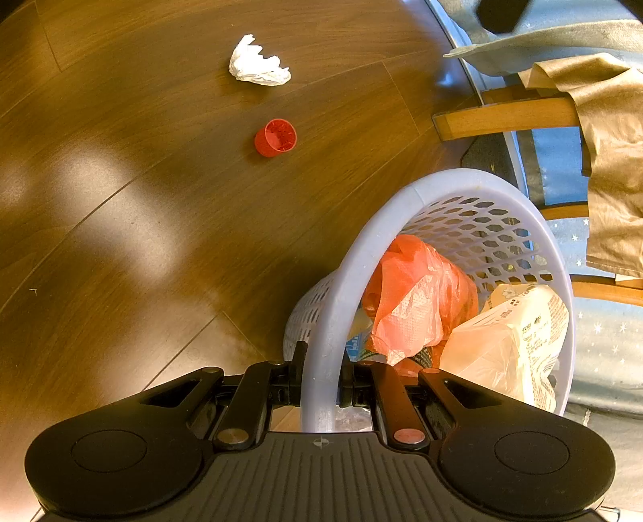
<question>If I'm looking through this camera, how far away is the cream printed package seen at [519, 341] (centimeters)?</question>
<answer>approximately 13.3 cm</answer>
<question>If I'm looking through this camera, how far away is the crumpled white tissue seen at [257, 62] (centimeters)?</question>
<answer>approximately 24.5 cm</answer>
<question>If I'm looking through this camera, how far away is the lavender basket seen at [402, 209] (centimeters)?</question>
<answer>approximately 11.9 cm</answer>
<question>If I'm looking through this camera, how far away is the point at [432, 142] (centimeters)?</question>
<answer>approximately 48.3 cm</answer>
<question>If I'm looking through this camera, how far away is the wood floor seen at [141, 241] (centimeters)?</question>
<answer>approximately 22.3 cm</answer>
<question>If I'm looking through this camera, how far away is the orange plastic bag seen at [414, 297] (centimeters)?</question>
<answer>approximately 14.1 cm</answer>
